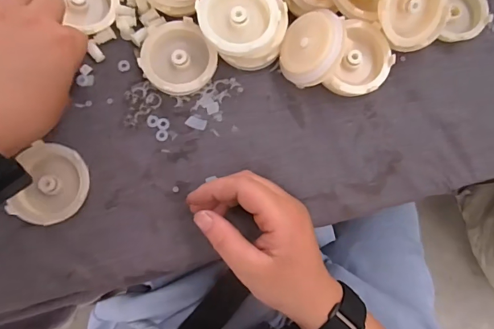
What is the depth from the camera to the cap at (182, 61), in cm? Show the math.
Opposite edges: (154, 27), (199, 90)
True size across the view ≈ 6.2 cm
Size in the image = √((199 - 154)² + (90 - 27)²) = 77 px
Focal length ≈ 410 px
Distance = focal length × true size / size in the image = 410 × 6.2 / 77 = 33.0 cm
